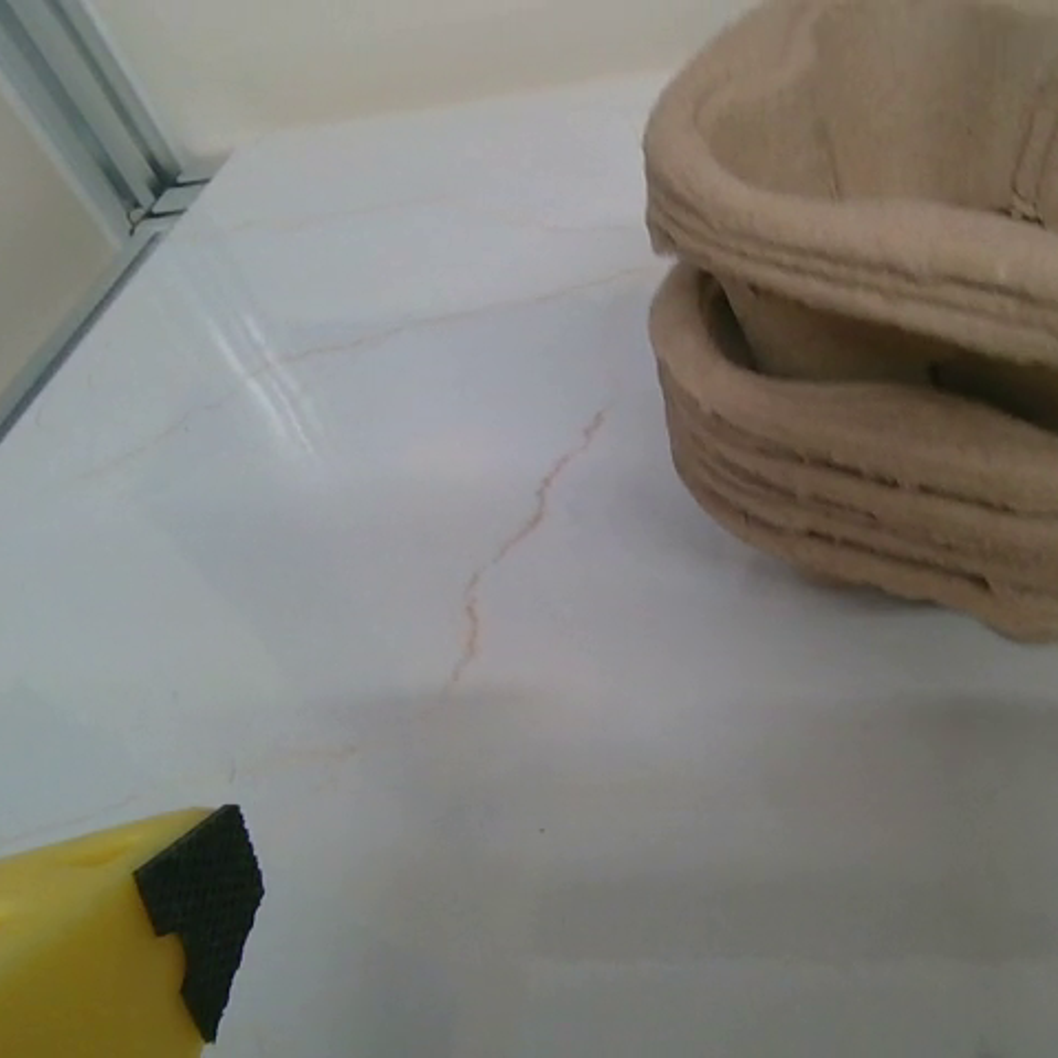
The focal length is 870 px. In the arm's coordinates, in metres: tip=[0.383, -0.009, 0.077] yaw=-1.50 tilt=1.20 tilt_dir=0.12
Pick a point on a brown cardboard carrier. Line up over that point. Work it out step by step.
Brown cardboard carrier: pixel (1008, 314)
Where the gripper would land: (729, 1006)
Error right in the image ≈ 0.043 m
Error up in the image ≈ 0.047 m
Image right, in the arm's axes = (cos(yaw), sin(yaw)) = (cos(-1.50), sin(-1.50)) = (0.071, -0.997)
Image up, in the arm's axes = (-sin(yaw), cos(yaw)) = (0.997, 0.071)
Move = error right × image right + error up × image up = 0.043 × (0.071, -0.997) + 0.047 × (0.997, 0.071) = (0.050, -0.040) m
Goal = tip + move = (0.383, -0.009) + (0.050, -0.040) = (0.433, -0.049) m
Length of the move = √(0.050² + (-0.040)²) = 0.064 m
Lined up already (within 0.02 m)? 0.064 ≥ 0.02, so no
